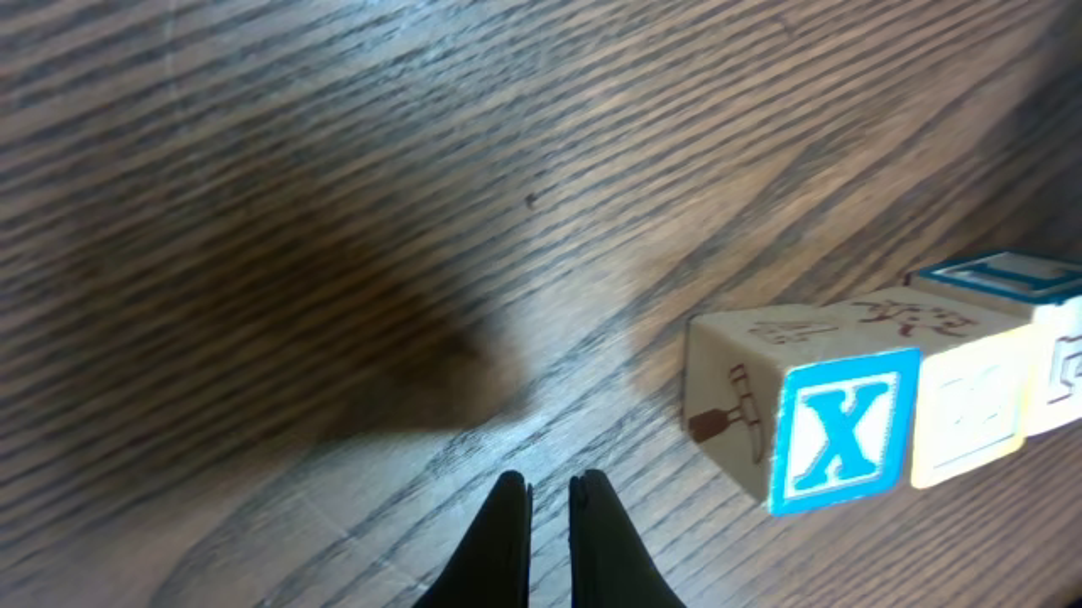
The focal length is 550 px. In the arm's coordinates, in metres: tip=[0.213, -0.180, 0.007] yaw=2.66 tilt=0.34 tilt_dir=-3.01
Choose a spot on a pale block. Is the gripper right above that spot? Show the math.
Pale block: pixel (798, 389)
Spot straight below the gripper: (511, 443)
Gap right in the image ≈ 0.043 m
Gap up in the image ≈ 0.020 m
Image right, in the arm's axes = (cos(yaw), sin(yaw)) = (cos(2.66), sin(2.66)) = (-0.886, 0.463)
Image up, in the arm's axes = (-sin(yaw), cos(yaw)) = (-0.463, -0.886)
Move = gap right × image right + gap up × image up = 0.043 × (-0.886, 0.463) + 0.020 × (-0.463, -0.886) = (-0.047, 0.002) m
New position = tip + move = (0.213, -0.180) + (-0.047, 0.002) = (0.166, -0.178) m
Distance to move = √((-0.047)² + 0.002²) = 0.047 m
Lined up (within 0.02 m)? 0.047 ≥ 0.02, so no
